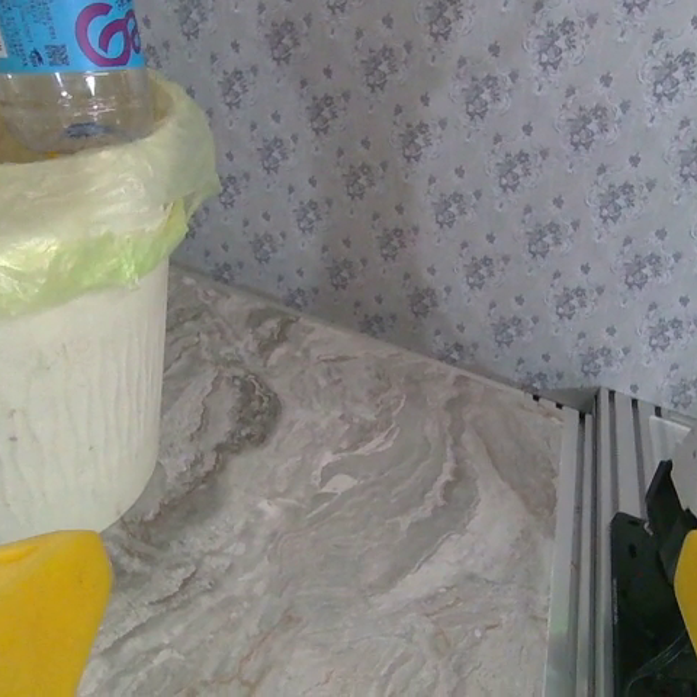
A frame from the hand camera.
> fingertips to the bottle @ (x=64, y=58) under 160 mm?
no
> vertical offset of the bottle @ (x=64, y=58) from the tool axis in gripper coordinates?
80 mm up
